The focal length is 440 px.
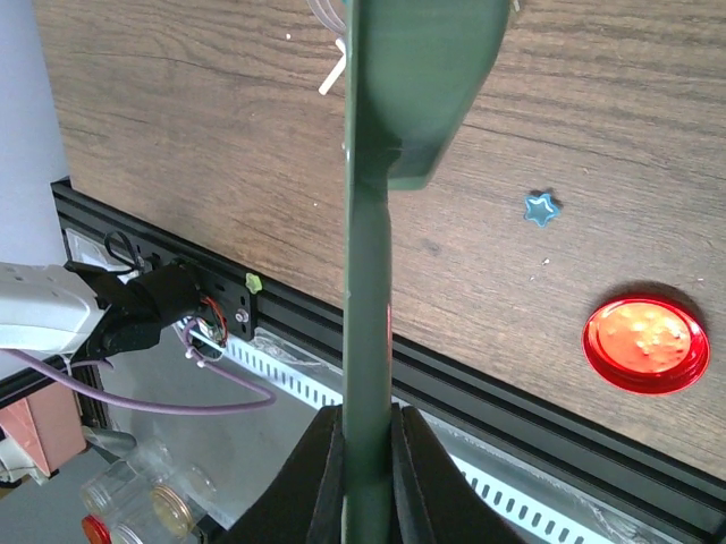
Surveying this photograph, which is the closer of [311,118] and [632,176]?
[632,176]

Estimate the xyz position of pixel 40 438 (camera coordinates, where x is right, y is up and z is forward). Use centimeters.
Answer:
(-63.5, -32.9, 86.7)

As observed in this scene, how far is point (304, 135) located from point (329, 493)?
329 mm

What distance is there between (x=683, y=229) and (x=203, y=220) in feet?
1.36

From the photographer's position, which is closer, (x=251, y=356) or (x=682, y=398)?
(x=682, y=398)

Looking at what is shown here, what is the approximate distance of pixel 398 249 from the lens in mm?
348

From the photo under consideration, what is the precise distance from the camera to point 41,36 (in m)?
0.51

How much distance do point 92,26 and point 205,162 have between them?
194 mm

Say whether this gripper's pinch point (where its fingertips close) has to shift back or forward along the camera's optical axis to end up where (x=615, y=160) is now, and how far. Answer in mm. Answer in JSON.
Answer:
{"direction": "forward", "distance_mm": 151}

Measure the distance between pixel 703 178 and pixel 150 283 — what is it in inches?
18.12

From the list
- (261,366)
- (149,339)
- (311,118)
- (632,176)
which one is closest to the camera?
(632,176)

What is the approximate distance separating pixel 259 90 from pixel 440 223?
7.46 inches

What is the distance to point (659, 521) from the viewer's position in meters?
0.30

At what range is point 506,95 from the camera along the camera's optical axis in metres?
0.27

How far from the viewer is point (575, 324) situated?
0.29m

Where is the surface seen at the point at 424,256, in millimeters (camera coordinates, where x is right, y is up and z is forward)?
(49, 12, 337)

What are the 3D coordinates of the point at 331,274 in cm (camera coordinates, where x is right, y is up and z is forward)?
(-2.6, -0.3, 39.6)

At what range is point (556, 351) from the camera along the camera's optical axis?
30.6 centimetres

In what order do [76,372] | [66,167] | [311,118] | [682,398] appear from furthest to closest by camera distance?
1. [76,372]
2. [66,167]
3. [311,118]
4. [682,398]

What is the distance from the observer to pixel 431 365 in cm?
36.9

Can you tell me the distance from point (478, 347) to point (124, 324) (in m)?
0.31

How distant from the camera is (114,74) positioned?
0.46 metres

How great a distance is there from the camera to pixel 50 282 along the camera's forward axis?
346 millimetres

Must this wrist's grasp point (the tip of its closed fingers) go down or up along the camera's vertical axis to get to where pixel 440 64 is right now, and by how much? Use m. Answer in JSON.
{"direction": "up", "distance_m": 0.070}

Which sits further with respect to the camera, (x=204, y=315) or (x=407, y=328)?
(x=204, y=315)

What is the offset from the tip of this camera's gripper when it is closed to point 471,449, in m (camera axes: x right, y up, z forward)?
(0.093, -0.117, 0.280)

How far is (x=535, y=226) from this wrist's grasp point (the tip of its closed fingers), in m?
0.23
